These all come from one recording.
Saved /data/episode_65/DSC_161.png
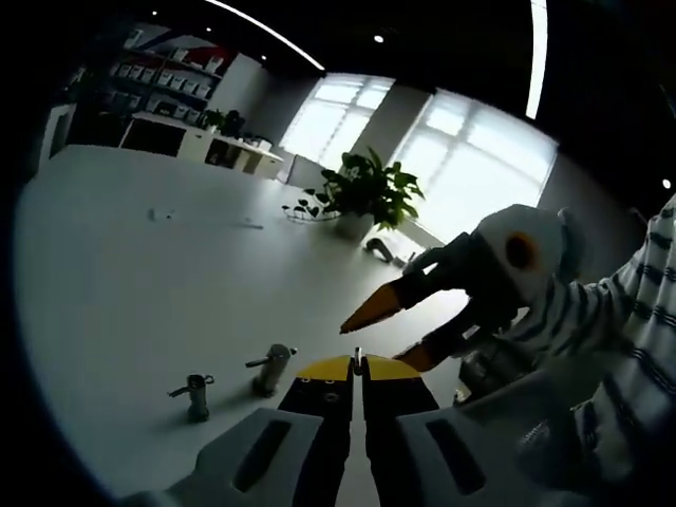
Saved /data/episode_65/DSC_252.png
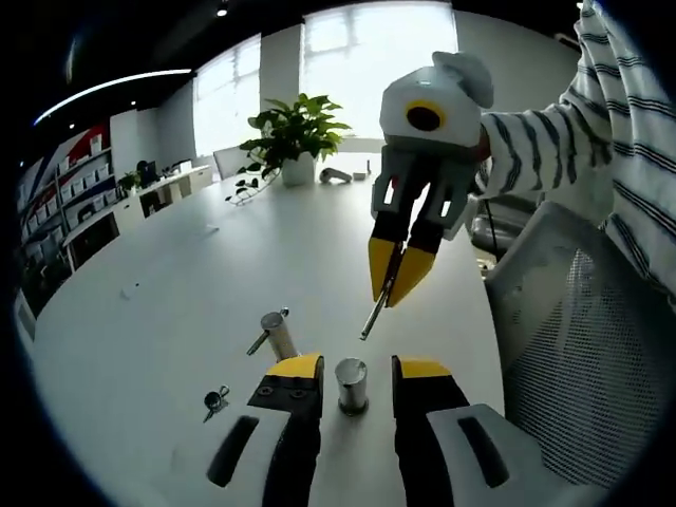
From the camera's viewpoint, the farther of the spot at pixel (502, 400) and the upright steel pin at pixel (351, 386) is the spot at pixel (502, 400).
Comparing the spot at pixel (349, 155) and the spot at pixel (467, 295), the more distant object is the spot at pixel (349, 155).
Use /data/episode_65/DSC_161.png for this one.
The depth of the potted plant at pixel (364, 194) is 804mm.
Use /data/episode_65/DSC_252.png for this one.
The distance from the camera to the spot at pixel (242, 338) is 218mm.
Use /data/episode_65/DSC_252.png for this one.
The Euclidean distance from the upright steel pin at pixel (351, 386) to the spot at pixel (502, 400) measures 155mm.
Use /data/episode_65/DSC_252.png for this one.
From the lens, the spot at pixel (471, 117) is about 112mm away.
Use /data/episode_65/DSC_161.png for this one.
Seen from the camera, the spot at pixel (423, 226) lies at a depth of 2480mm.
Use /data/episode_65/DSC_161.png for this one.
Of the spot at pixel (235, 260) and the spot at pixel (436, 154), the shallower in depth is the spot at pixel (235, 260).
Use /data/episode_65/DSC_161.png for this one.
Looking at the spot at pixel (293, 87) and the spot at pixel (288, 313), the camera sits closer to the spot at pixel (288, 313).
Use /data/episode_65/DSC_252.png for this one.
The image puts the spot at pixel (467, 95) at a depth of 102mm.
